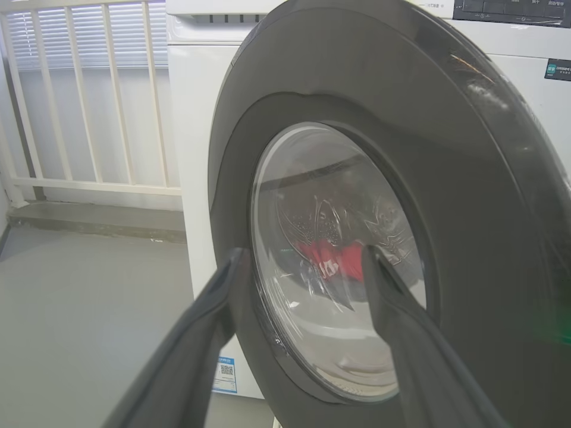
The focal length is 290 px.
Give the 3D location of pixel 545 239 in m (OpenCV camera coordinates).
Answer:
(0.087, 0.009, 0.089)

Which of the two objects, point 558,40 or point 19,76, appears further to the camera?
point 19,76

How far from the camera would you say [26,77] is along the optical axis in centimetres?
143.4

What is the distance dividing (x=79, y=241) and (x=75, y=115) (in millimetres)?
628

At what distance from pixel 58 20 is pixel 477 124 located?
1.776 metres

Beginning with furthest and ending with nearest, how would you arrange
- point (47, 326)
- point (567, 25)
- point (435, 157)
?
point (47, 326)
point (567, 25)
point (435, 157)

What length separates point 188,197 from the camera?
0.500 meters

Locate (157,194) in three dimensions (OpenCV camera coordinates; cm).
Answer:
(-65.8, -10.1, 155.1)

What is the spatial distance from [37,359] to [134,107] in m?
1.086

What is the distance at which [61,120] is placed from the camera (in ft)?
4.885

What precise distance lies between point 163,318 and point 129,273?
381 millimetres

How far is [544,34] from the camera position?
342 mm

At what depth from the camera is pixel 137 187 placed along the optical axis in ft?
5.110

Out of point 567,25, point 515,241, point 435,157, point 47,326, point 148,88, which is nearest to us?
point 515,241

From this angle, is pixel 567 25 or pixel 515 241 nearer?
pixel 515 241

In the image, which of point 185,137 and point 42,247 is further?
point 42,247

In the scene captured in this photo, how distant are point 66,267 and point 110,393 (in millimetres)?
821

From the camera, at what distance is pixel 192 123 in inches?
18.24

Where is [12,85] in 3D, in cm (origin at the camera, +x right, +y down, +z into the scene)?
(-133.0, -62.9, 144.8)

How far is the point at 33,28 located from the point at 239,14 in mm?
1511

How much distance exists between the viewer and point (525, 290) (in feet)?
0.309

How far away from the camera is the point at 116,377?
730mm

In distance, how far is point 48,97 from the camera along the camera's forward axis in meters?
1.437
